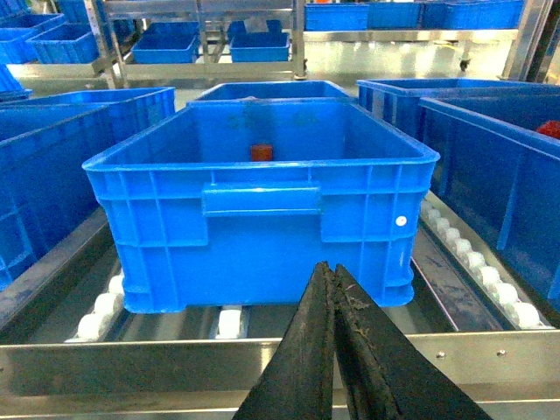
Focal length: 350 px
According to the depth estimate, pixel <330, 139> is 70.5 cm from the camera.
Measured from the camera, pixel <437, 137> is 65.2 cm away.
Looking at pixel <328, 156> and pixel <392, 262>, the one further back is pixel <328, 156>.
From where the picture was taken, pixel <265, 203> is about 29.9 cm away.
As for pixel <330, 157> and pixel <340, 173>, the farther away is pixel <330, 157>.
